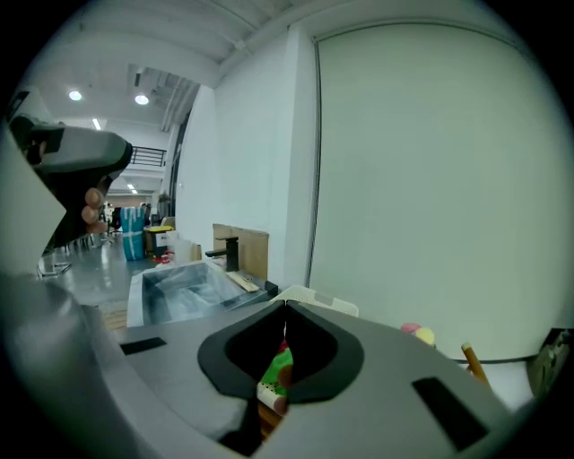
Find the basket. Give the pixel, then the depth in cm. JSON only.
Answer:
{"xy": [328, 303], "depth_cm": 43.6}

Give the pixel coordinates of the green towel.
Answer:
[277,369]

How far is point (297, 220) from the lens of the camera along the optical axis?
0.591 m

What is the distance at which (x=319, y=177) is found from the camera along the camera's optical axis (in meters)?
0.660

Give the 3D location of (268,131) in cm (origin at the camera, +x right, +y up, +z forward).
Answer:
(-9.7, 52.5, 60.0)

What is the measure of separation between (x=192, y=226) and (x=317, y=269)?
145.1 cm

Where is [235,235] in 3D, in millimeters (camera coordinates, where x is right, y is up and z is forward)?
(-298, -16, 747)

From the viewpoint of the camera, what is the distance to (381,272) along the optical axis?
0.508m

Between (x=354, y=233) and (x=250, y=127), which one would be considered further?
(x=250, y=127)

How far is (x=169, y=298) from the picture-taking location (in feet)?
1.616

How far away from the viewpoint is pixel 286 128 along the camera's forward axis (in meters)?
0.505

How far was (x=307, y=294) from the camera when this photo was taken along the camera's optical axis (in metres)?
0.485

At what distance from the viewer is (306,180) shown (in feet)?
2.017

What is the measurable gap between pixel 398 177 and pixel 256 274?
782 millimetres

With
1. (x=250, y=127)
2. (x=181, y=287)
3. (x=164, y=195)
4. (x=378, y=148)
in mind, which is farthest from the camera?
(x=164, y=195)

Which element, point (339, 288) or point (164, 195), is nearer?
point (339, 288)

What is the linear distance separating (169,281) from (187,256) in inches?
33.69

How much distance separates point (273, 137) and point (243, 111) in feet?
1.573

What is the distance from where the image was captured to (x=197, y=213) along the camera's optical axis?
1230mm
